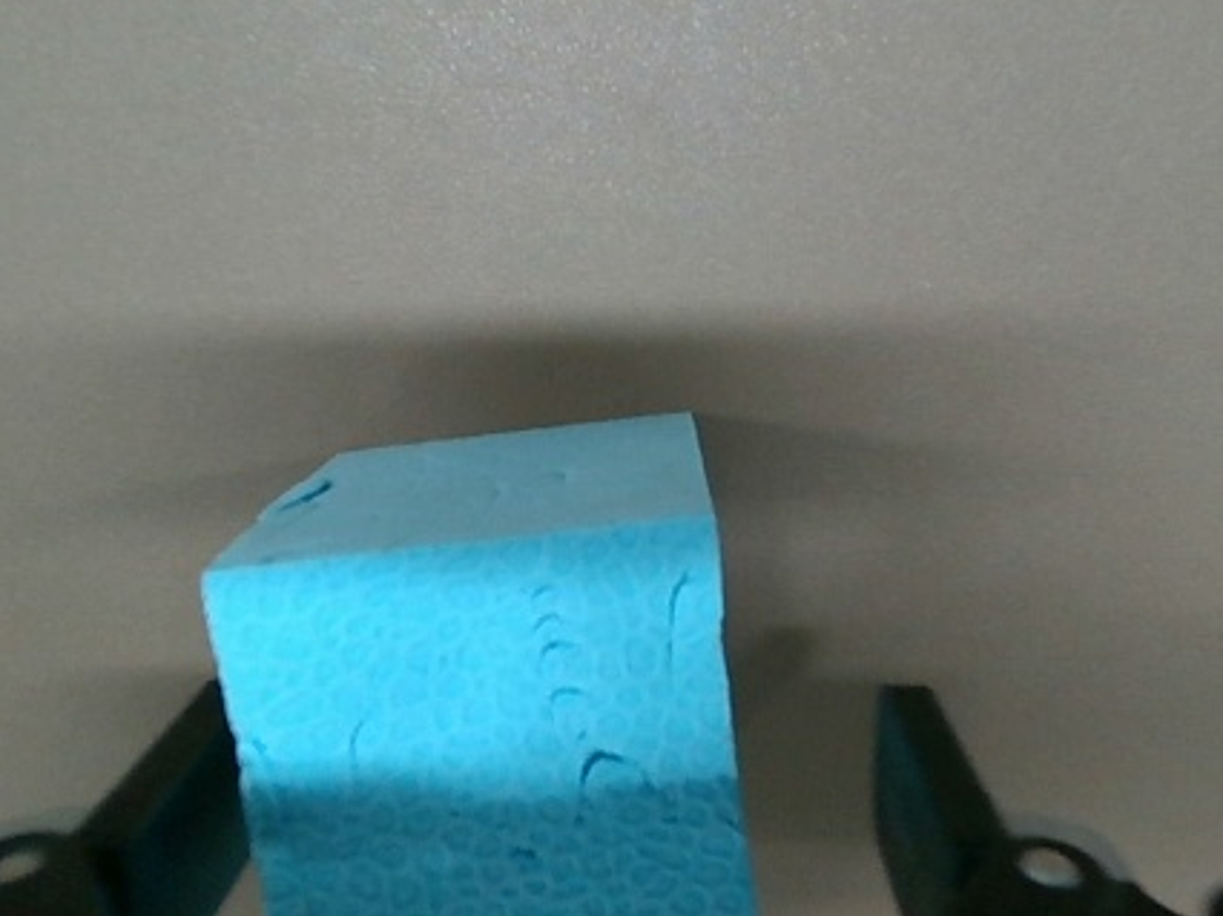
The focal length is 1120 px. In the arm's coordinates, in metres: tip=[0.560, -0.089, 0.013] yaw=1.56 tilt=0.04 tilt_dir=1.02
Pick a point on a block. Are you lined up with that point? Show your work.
Block: pixel (478, 716)
Going straight down, the gripper lands at: (573, 717)
Error right in the image ≈ -0.008 m
Error up in the image ≈ 0.020 m
Image right, in the arm's axes = (cos(yaw), sin(yaw)) = (cos(1.56), sin(1.56)) = (0.011, 1.000)
Image up, in the arm's axes = (-sin(yaw), cos(yaw)) = (-1.000, 0.011)
Move = error right * image right + error up * image up = -0.008 * (0.011, 1.000) + 0.020 * (-1.000, 0.011) = (-0.020, -0.008) m
New position = tip + move = (0.560, -0.089) + (-0.020, -0.008) = (0.540, -0.097) m
Distance to move = sqrt((-0.020)^2 + (-0.008)^2) = 0.022 m
Lined up (within 0.02 m)? 0.022 >= 0.02, so no
